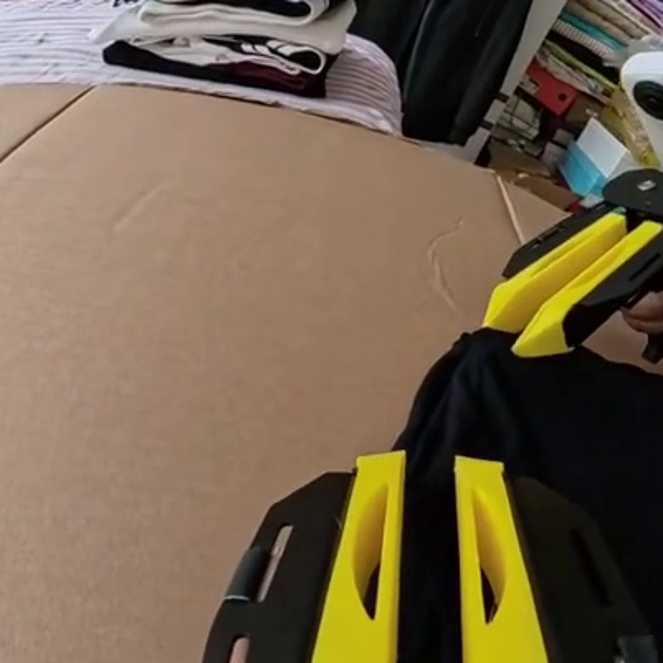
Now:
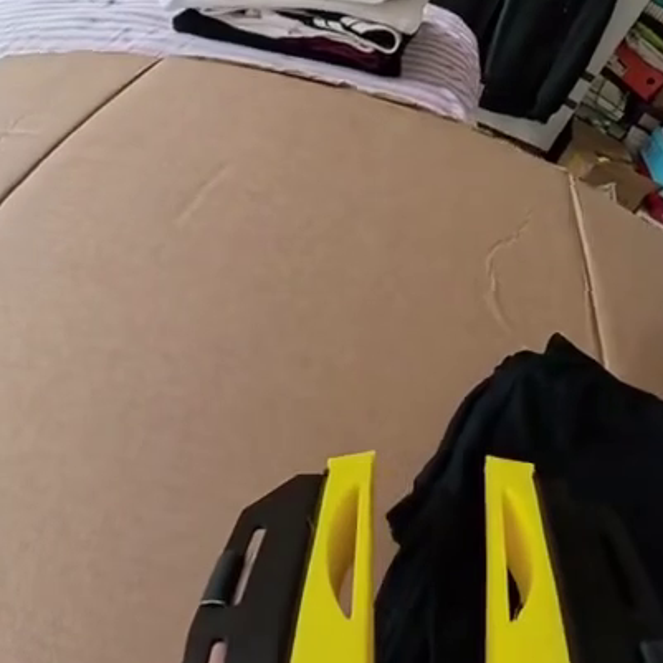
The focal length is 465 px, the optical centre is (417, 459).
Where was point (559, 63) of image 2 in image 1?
[473, 86]
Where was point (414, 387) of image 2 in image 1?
[373, 368]
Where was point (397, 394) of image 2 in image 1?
[357, 375]
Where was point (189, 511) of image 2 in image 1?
[148, 506]
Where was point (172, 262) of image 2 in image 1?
[115, 265]
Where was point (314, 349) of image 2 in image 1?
[268, 338]
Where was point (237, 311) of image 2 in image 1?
[185, 306]
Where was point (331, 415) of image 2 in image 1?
[291, 399]
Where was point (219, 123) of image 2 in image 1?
[154, 140]
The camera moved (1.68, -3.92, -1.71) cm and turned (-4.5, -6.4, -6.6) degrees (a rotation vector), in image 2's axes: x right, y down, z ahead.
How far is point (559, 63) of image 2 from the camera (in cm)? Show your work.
In image 1: (473, 86)
Lens distortion: too large to triangulate
Depth ≈ 139.7 cm
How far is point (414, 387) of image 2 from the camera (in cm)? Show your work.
In image 1: (373, 368)
Lens distortion: small
With the camera's turn undone = (373, 368) rotated by (4.5, 6.4, 6.6) degrees = (438, 328)
Parallax in y = 328 - 387 = -59 px
Pixels from centre = 328 - 459 = -131 px
Depth = (focal length × move down - pixels from centre × move ahead) / parallax = (465 × (-3.92) - (-131) × (-1.71)) / (-59) = (-1822.8 - 224.01) / (-59) = -2046.81 / (-59) = 34.7 cm
